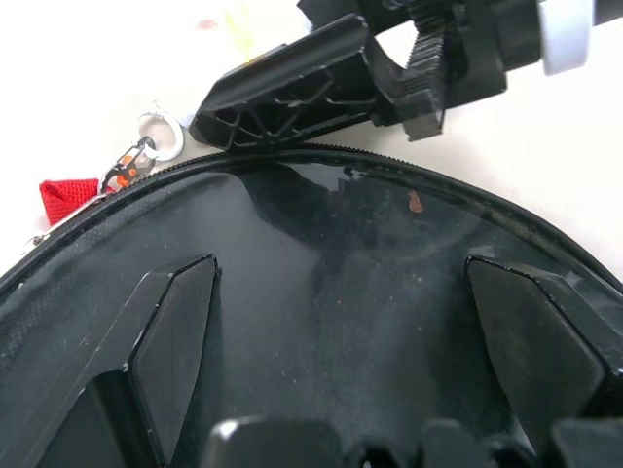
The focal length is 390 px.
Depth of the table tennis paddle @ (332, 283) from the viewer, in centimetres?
10.5 centimetres.
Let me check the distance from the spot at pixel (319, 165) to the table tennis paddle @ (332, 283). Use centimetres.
4.1 centimetres.
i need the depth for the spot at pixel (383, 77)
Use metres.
0.089 metres.
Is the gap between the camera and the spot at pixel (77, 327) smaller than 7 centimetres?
No.
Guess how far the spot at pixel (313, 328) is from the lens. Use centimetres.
9.8 centimetres.
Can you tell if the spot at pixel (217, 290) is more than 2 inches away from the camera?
Yes.
